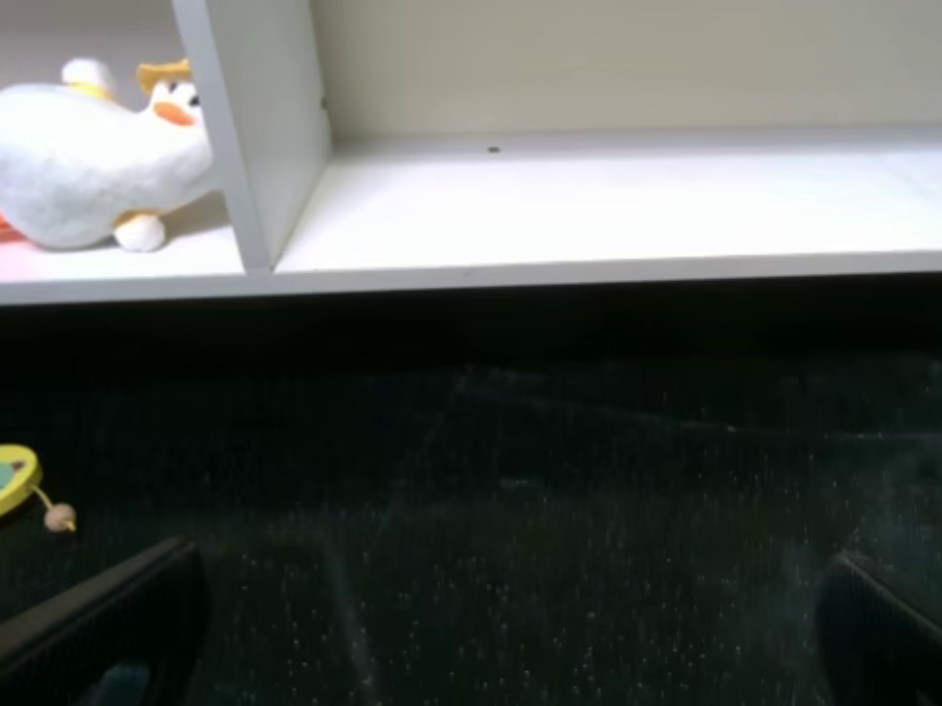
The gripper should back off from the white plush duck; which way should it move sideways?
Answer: right
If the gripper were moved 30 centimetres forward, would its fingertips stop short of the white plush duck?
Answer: No
